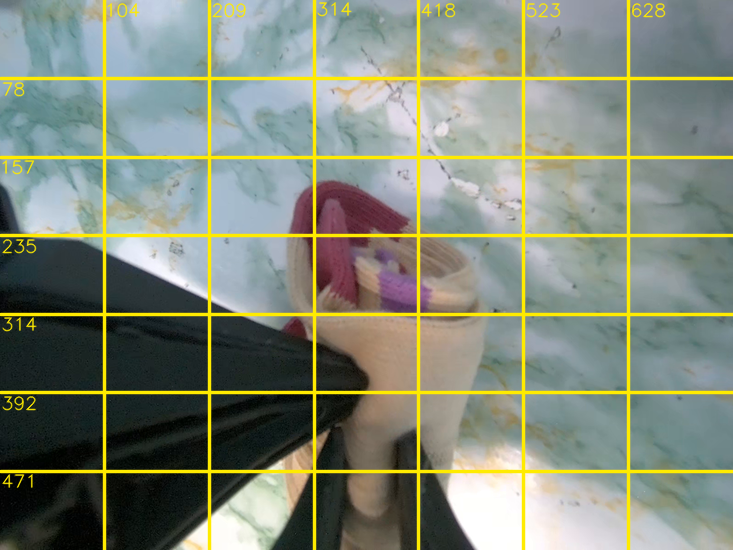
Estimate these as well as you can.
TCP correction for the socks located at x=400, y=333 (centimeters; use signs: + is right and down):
(1, -4)
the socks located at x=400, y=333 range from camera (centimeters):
8
